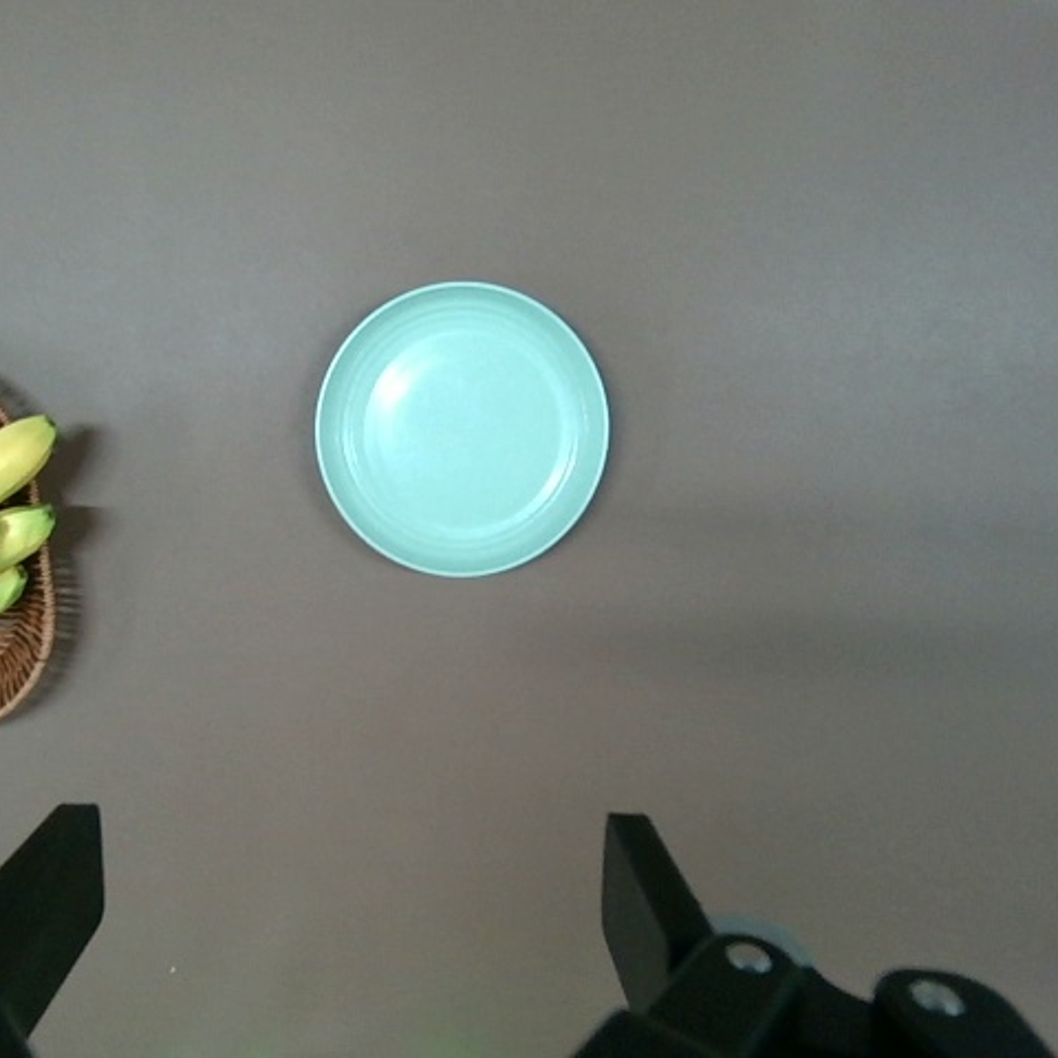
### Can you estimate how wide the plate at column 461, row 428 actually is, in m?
The plate at column 461, row 428 is approximately 0.198 m in width.

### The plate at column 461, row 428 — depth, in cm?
Seen from the camera, the plate at column 461, row 428 lies at a depth of 59.9 cm.

